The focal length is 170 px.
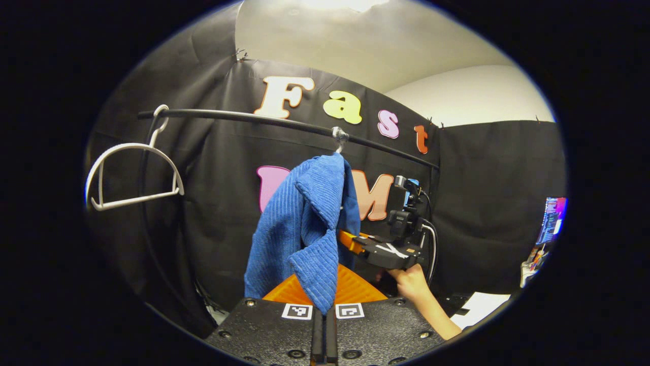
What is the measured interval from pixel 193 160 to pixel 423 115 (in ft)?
6.852

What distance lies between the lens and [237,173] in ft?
1.968

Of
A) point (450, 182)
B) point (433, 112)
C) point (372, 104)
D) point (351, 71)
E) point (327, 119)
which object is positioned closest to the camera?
point (327, 119)

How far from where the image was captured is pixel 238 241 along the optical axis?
586 mm

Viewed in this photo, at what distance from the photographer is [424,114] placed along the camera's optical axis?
144.9 cm

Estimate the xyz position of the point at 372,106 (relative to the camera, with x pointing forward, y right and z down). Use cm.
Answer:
(86.7, 29.9, -55.5)

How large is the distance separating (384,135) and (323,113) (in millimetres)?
405

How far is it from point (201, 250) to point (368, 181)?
895mm

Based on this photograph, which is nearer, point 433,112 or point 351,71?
point 433,112

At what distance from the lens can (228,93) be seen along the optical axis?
0.564 m

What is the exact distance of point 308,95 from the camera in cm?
69.1

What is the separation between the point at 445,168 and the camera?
1114 millimetres

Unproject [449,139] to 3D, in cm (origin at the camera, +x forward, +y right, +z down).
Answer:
(111.0, 114.8, -47.7)

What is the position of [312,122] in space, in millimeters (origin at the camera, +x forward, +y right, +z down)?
(710, -60, -337)

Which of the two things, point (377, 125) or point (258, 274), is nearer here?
point (258, 274)

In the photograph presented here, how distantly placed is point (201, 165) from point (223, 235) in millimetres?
338

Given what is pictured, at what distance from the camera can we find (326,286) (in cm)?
8.9

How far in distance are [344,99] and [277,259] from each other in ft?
2.951

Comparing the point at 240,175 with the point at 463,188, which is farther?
the point at 463,188

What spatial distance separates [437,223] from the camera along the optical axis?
1.040 metres

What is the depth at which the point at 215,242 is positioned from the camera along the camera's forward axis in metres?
0.535

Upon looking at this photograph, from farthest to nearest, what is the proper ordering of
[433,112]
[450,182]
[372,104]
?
[433,112], [450,182], [372,104]

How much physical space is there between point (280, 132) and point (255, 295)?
2.225 feet
